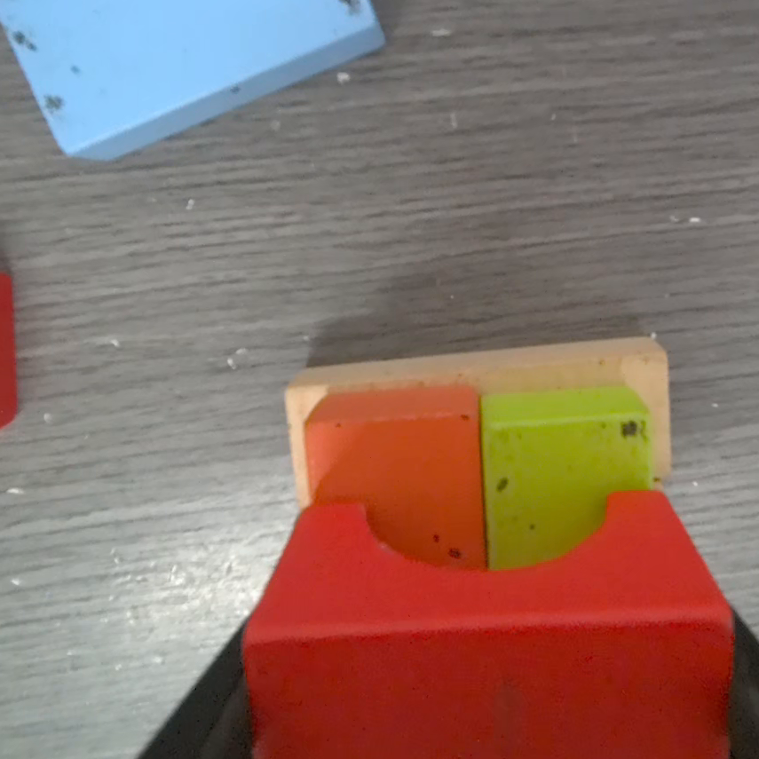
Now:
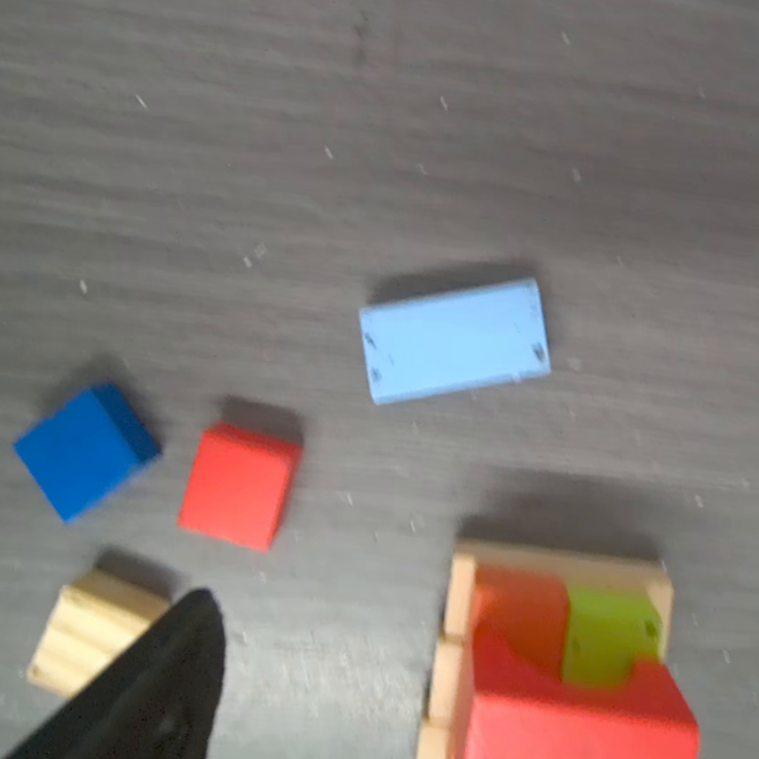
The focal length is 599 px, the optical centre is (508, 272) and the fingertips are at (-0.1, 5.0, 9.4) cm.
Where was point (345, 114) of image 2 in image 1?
out of view
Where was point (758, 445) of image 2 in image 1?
out of view
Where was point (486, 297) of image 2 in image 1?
out of view
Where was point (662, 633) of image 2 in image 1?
[656, 435]
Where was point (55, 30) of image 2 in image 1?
out of view
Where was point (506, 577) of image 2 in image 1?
[369, 405]
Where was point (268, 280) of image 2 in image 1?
out of view
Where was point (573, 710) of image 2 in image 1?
[456, 619]
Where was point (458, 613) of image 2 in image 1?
[302, 482]
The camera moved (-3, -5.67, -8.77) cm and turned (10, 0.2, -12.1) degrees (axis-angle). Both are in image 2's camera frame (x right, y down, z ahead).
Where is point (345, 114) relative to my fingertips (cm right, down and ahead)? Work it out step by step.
Same point in image 1: out of view, so can't triangulate
Depth ≈ 21.3 cm
Right of the camera ≈ -5.8 cm
Down from the camera ≈ -5.3 cm
Offset = (right, down, depth) − fingertips = (-5.8, -5.3, 21.3) − (-0.1, 5.0, 9.4) = (-5.7, -10.3, 11.9) cm
Is that point where the fingertips would close? no
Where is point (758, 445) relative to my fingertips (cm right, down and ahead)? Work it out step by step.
Same point in image 1: out of view, so can't triangulate
Depth ≈ 21.5 cm
Right of the camera ≈ 9.0 cm
Down from the camera ≈ 5.8 cm
Offset = (right, down, depth) − fingertips = (9.0, 5.8, 21.5) − (-0.1, 5.0, 9.4) = (9.1, 0.8, 12.1) cm
Is that point where the fingertips would close? no
